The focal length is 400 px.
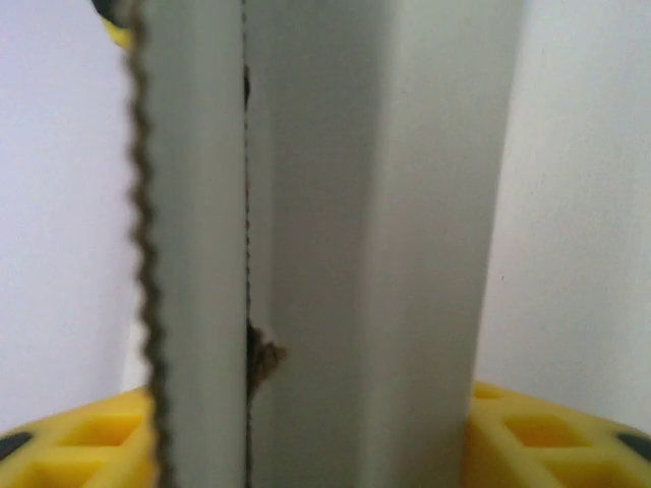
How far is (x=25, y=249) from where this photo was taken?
1.738 ft

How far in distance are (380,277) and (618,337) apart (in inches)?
4.91

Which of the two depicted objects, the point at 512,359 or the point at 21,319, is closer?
the point at 512,359

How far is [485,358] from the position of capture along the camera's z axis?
6.83 inches

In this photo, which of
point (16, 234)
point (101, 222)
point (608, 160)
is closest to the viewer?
point (608, 160)

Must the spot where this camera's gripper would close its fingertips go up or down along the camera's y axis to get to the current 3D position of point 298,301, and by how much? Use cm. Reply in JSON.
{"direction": "up", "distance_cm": 2.5}

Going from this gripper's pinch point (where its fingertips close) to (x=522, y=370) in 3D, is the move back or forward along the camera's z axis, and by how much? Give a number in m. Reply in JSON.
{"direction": "forward", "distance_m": 0.068}

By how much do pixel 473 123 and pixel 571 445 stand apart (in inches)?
2.18

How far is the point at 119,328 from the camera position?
569mm

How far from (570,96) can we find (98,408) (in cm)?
18.9

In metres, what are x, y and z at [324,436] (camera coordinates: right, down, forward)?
(0.001, 0.033, 0.068)

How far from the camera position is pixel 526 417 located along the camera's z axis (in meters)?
0.071

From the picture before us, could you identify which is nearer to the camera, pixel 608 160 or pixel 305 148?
pixel 305 148

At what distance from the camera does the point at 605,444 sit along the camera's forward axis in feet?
0.201

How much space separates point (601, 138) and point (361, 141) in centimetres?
13.8

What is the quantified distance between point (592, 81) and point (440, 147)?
137mm

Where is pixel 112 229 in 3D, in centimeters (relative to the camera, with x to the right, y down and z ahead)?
(-31.8, -2.2, 60.2)

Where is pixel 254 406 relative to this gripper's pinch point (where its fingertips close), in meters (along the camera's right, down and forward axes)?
(-0.013, -0.008, -0.027)

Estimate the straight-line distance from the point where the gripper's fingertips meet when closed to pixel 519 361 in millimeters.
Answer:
107

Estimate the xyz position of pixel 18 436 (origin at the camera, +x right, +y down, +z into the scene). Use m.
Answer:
(-0.048, 0.031, 0.063)

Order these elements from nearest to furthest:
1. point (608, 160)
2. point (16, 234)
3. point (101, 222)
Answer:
point (608, 160) → point (16, 234) → point (101, 222)

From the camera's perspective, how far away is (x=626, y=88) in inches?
5.74

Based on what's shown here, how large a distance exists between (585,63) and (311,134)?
0.156 m

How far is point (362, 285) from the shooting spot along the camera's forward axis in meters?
0.063

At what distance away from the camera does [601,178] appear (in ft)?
0.486

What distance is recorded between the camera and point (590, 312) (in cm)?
14.6
